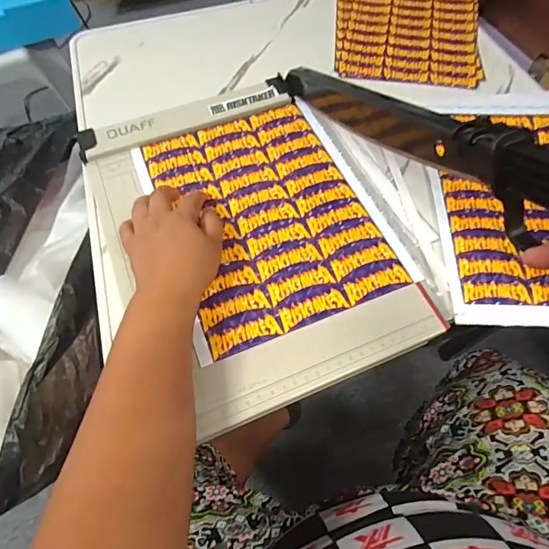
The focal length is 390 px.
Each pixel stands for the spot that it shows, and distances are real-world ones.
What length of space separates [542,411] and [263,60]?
0.557 metres

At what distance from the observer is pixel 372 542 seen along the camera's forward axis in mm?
291

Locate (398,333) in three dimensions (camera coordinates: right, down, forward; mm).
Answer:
(105, 50, 332)

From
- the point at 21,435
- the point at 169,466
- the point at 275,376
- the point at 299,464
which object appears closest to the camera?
the point at 169,466

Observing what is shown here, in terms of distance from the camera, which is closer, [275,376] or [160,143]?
[275,376]

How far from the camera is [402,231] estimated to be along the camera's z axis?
1.361 feet

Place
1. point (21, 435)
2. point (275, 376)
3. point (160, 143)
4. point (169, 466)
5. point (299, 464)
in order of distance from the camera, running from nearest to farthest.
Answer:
point (169, 466) → point (275, 376) → point (21, 435) → point (160, 143) → point (299, 464)

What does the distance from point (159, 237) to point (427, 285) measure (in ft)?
0.836

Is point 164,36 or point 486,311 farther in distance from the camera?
point 164,36

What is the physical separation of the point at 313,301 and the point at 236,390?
10.0 centimetres

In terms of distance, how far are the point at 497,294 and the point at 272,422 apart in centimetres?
45.2

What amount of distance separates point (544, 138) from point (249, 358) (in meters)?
0.433

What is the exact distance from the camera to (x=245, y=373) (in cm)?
31.8

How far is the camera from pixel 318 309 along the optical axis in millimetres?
343

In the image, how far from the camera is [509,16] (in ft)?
3.738

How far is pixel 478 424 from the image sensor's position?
432mm

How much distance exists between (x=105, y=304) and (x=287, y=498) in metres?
0.562

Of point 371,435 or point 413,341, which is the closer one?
point 413,341

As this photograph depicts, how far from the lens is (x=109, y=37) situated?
1.905 feet

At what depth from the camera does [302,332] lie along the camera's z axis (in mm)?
329

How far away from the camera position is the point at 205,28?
0.592 m

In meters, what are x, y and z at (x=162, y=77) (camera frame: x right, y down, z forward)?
(-0.155, -0.273, 0.547)

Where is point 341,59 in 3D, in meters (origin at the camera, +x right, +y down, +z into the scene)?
(0.093, -0.299, 0.549)
